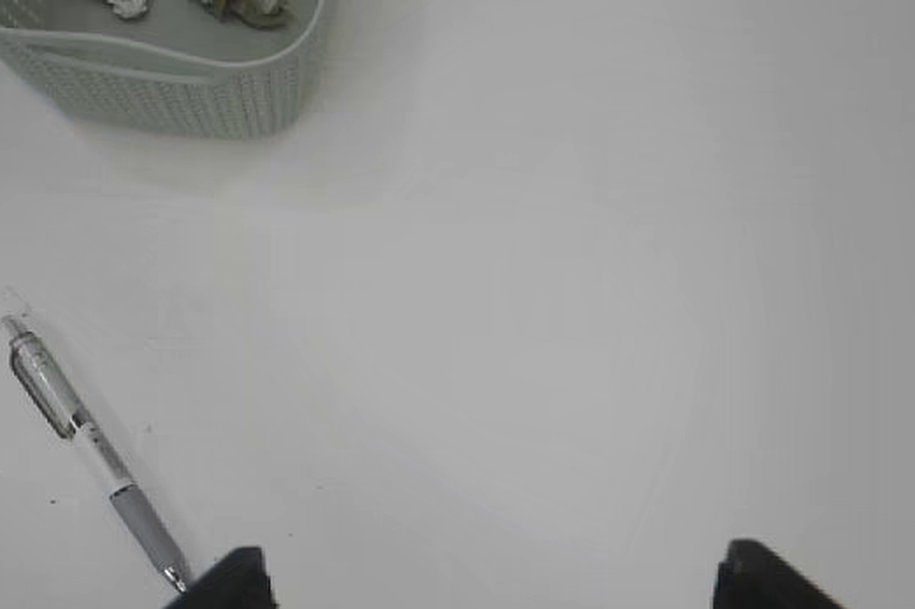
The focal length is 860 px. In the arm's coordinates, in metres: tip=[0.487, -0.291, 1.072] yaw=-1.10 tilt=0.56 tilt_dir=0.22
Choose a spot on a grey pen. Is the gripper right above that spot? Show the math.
Grey pen: at (36, 369)
Going straight down, the gripper lands at: (385, 512)
Gap right in the picture: about -0.153 m
Gap up in the picture: about 0.065 m
Picture right, in the arm's axes = (cos(yaw), sin(yaw)) = (cos(-1.10), sin(-1.10)) = (0.454, -0.891)
Picture up, in the arm's axes = (-sin(yaw), cos(yaw)) = (0.891, 0.454)
Move = gap right * picture right + gap up * picture up = -0.153 * (0.454, -0.891) + 0.065 * (0.891, 0.454) = (-0.012, 0.166) m
Goal = tip + move = (0.487, -0.291) + (-0.012, 0.166) = (0.475, -0.125) m
Length of the move = sqrt((-0.012)^2 + 0.166^2) = 0.166 m
Lined up (within 0.02 m)? 0.166 >= 0.02, so no
